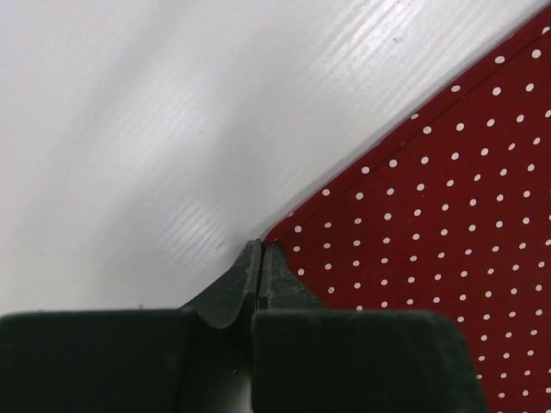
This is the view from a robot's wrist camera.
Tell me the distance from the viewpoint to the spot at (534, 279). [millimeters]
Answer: 152 mm
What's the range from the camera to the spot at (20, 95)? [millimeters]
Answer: 137 mm
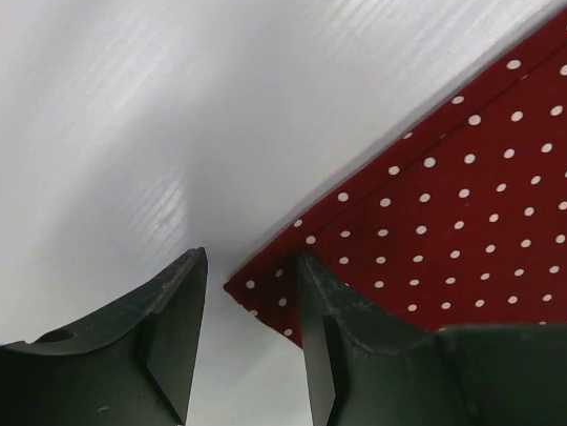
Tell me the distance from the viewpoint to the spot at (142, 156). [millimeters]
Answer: 141 mm
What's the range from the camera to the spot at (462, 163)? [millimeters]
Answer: 143 mm
